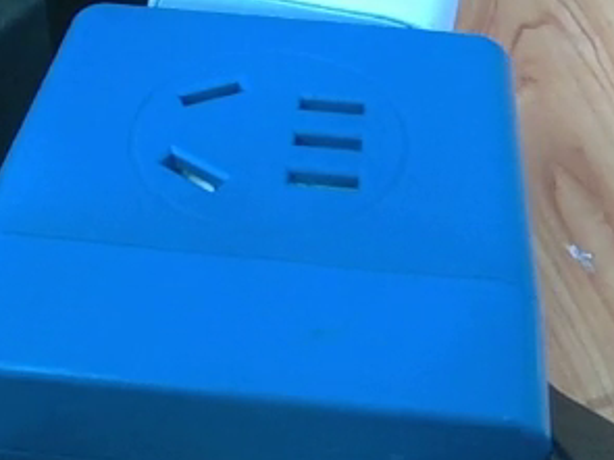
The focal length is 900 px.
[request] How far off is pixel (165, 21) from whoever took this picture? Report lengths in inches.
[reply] 4.4 inches
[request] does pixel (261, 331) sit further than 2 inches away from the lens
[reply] yes
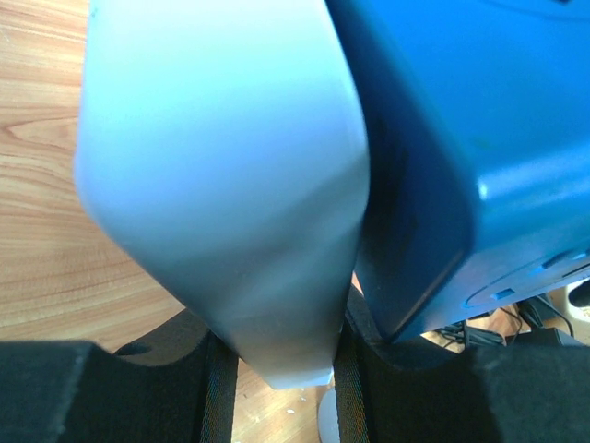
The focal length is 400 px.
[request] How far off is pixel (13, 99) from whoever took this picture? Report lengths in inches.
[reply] 6.9 inches
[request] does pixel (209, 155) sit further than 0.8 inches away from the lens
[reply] yes
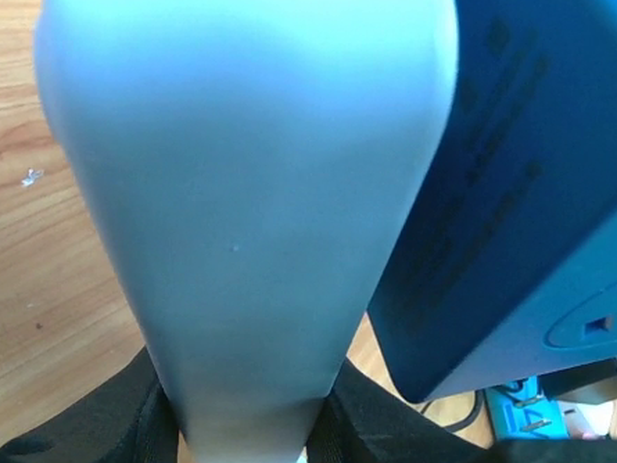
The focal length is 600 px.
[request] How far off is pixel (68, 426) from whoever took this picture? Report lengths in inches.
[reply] 3.1 inches
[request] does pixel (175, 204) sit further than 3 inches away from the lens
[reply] no
